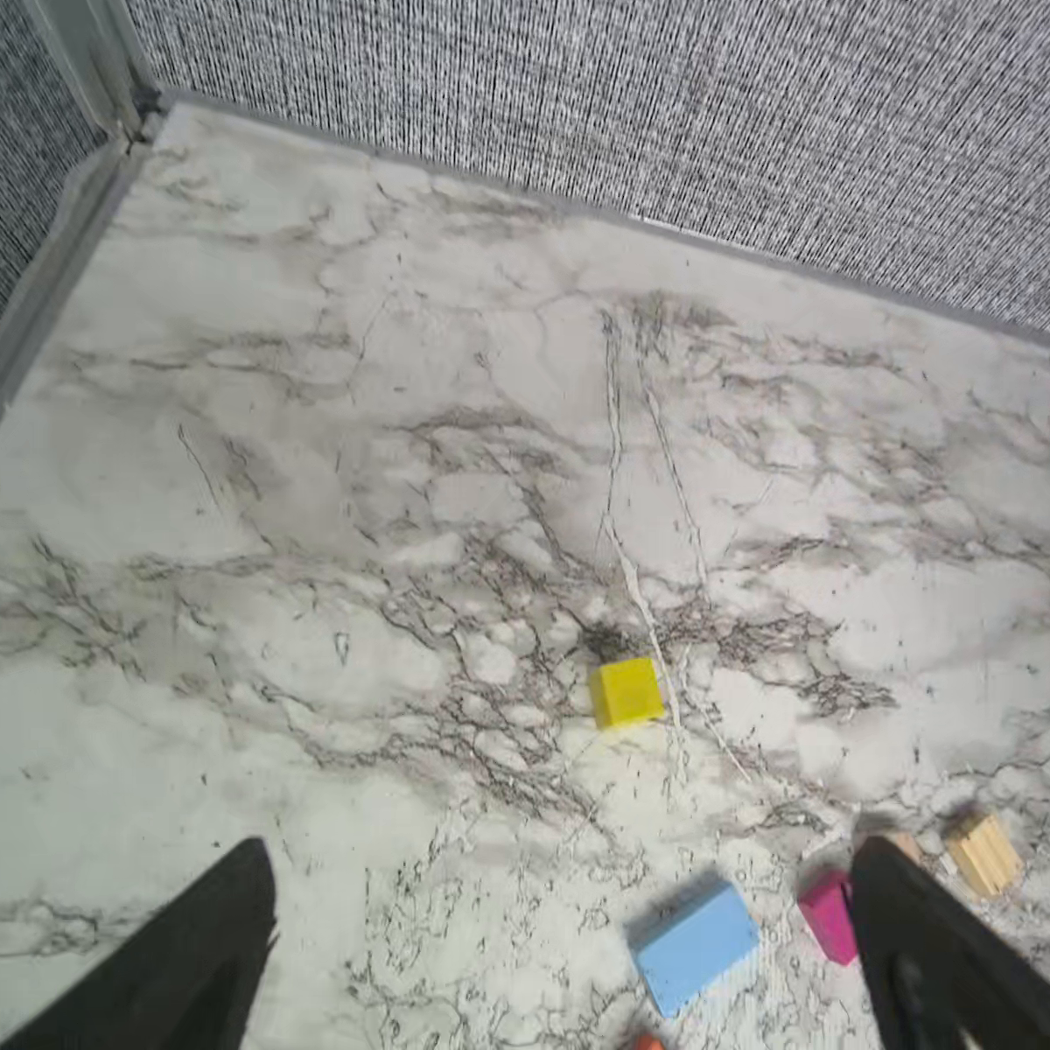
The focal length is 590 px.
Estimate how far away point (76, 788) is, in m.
0.275
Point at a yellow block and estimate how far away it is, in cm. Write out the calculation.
Pixel: (623, 683)
Opposite edges: (593, 699), (658, 685)
Size in pixels = sqrt((658 - 593)^2 + (699 - 685)^2) = 66 px
Actual size: about 3.5 cm
Distance from the camera = focal length * actual size / size in pixels = 590 * 3.5 / 66 = 31.3 cm
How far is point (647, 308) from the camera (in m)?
0.443
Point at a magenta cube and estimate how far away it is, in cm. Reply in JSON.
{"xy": [822, 902], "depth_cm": 30.9}
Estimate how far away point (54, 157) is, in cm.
42.2
